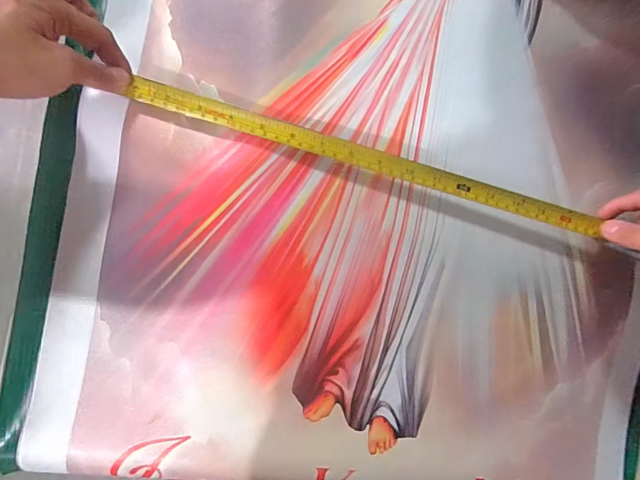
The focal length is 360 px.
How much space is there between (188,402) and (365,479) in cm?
17.5

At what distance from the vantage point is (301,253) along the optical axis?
1.036ft

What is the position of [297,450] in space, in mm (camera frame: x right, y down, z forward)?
(-20, 190, 328)

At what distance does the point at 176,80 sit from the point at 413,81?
0.207 m

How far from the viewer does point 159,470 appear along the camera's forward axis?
12.09 inches

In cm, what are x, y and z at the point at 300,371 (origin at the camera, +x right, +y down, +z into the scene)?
(-1.8, 11.9, 32.7)

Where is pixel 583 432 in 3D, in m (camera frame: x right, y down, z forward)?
(0.270, 0.198, 0.371)

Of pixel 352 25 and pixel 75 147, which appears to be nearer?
pixel 75 147

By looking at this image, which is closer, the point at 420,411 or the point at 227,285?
the point at 227,285

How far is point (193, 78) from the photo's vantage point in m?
0.302

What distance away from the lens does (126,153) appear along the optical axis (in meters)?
0.291

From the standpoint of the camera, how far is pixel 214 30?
307mm

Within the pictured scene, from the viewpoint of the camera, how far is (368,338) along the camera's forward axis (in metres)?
0.334

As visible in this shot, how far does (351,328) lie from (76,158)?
270mm

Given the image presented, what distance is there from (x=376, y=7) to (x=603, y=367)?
16.55 inches

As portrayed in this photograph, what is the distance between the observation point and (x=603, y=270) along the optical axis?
1.182 feet

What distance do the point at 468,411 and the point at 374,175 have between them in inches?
9.66

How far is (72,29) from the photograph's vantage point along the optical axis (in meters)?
0.238

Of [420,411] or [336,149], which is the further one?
[420,411]

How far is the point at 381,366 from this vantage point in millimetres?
337

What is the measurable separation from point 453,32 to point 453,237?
0.193 meters
